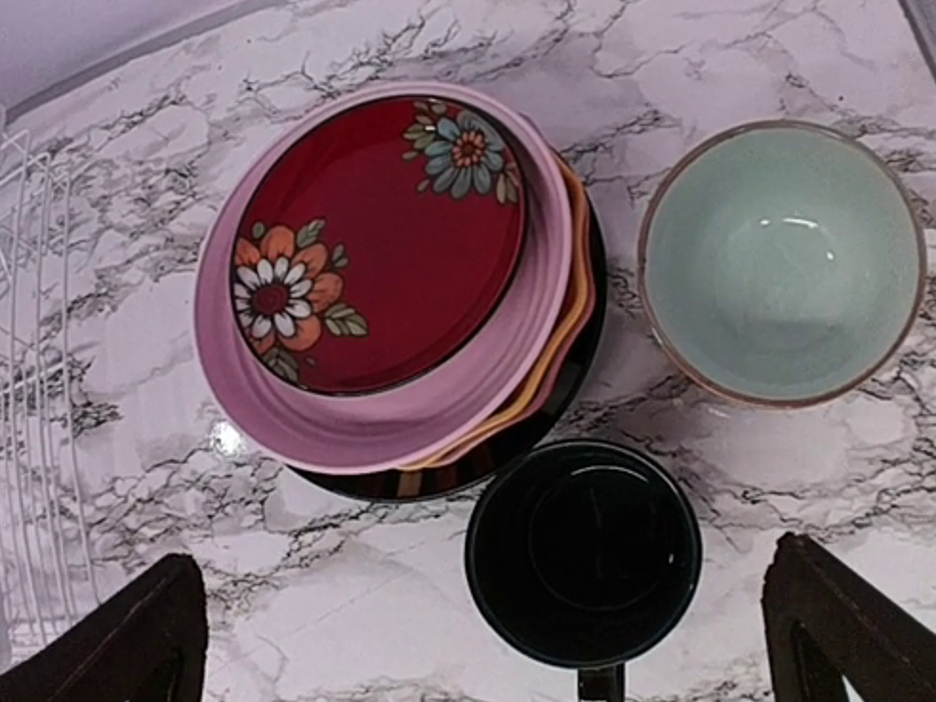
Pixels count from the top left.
Operator: What is the depth gap between the gripper fingertips and the mug at 580,550, along the approach direction only, in mm? Tell me briefly.
Robot: Looks like 139 millimetres.
Operator: how far left-right is the floral red plate at 380,243 relative to the hand
Give it in mm. Tell me briefly.
Robot: 48 millimetres to the left, approximately.
Operator: Looking at the image, is the mug at 580,550 situated on the gripper's left or right? Answer in a sentence.
Robot: Pretty sure it's right.
Operator: what's the forward distance to the floral red plate at 380,243 from the fingertips along the gripper's pointing direction
Give it in mm. Tell me briefly.
Robot: Close to 228 millimetres.
